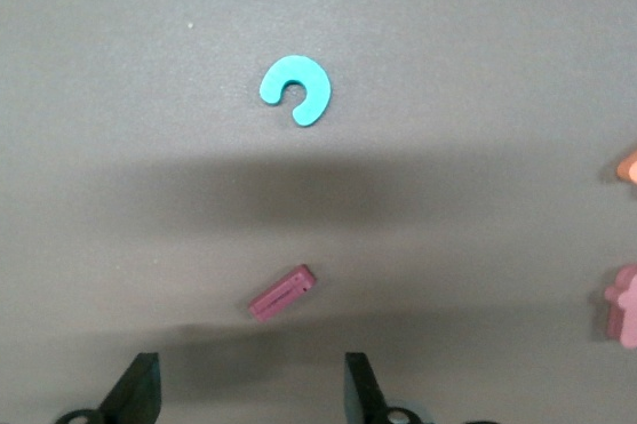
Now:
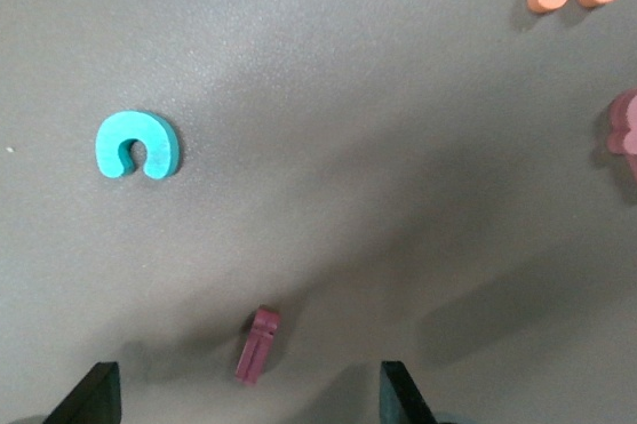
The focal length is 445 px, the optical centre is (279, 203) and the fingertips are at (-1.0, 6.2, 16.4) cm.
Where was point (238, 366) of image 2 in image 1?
[259, 301]
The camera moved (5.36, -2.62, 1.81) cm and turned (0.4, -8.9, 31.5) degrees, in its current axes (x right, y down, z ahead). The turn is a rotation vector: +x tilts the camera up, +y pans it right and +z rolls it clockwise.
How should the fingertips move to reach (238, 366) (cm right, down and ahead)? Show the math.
Match in image 1: (259, 301)
Lens distortion: small
Without the rotation = (259, 301) rotated by (-0.4, 8.9, -31.5) degrees = (381, 283)
Shift in x = 381 - 238 = 143 px
Pixels from centre = 381 - 279 = 102 px
Depth = (focal length · move right - pixels from centre · move ahead) / shift = (445 · 5.36 - 102 · 1.81) / 143 = (2385.2 - 184.62) / 143 = 2200.58 / 143 = 15.4 cm
Right of the camera = (x - centre x) · depth / focal length = (238 - 279) · 15.4 / 445 = -1.4 cm
Down from the camera = (y - centre y) · depth / focal length = (366 - 203) · 15.4 / 445 = 5.6 cm
From the fingertips = (right, down, depth) - fingertips = (-1.4, 5.6, 15.4) - (-1.0, 6.2, 16.4) = (-0.4, -0.6, -1.0) cm
If I closed now, would that point be between the fingertips? yes
